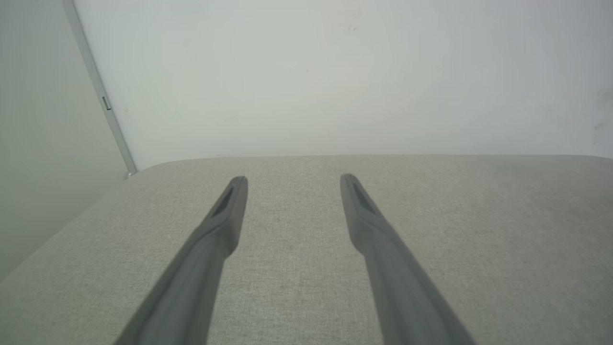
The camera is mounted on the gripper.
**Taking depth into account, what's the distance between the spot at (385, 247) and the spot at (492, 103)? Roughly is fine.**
75cm

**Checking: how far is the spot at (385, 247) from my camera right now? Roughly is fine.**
7cm

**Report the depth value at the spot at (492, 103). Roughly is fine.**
61cm

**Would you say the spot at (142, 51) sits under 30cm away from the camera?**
No

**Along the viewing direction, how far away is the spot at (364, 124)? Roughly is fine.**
65cm

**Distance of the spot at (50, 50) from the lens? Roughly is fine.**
48cm

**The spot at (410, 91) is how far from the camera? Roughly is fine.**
61cm

